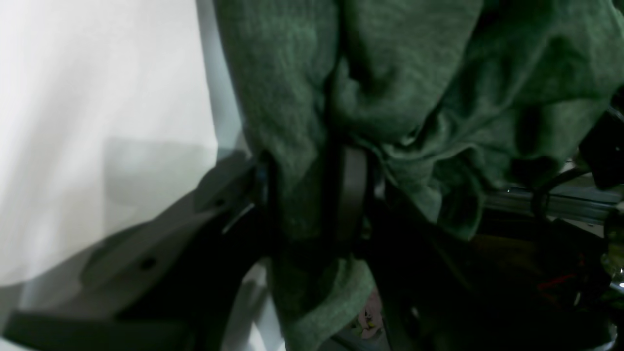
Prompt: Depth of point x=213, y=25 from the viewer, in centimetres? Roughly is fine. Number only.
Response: 9

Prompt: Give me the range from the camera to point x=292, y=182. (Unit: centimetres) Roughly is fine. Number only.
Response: 9

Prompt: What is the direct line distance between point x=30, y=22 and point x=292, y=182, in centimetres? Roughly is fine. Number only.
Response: 8

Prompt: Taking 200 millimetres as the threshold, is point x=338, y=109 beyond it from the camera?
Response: no

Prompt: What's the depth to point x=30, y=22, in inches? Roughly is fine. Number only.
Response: 2

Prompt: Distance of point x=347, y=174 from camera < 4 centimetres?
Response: no

